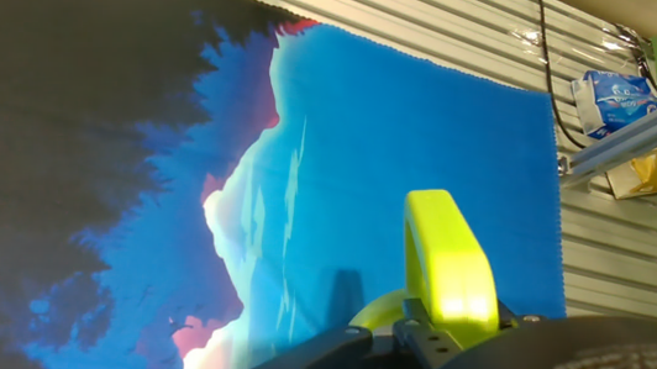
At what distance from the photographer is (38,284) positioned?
1.618 feet

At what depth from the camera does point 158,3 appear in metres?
0.645

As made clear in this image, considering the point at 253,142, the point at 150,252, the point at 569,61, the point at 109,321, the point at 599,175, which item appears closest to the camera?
the point at 109,321

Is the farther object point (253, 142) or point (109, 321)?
point (253, 142)

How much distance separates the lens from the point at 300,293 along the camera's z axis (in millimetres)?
577

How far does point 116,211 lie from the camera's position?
0.539m

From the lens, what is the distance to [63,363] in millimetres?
478

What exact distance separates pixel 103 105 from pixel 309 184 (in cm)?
22.5

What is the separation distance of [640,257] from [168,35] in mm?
697

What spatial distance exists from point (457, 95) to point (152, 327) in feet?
1.615

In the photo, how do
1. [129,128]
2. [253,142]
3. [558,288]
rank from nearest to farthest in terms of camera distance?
[129,128], [253,142], [558,288]

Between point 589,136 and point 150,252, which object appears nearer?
point 150,252

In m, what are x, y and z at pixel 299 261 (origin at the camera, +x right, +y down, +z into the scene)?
(-0.030, 0.081, 0.590)

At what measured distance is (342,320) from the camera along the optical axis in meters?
0.582

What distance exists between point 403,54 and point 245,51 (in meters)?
0.222

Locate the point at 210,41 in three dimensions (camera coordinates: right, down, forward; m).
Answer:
(-0.135, -0.165, 0.651)

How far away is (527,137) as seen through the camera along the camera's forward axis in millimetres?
789

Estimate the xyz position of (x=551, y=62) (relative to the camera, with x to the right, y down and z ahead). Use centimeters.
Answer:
(35.5, -19.5, 87.5)

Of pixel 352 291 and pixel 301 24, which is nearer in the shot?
pixel 352 291

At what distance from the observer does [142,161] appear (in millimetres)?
567

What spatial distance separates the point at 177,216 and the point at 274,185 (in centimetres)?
10.9

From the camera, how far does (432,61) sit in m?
0.775

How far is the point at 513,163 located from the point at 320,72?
0.294 m
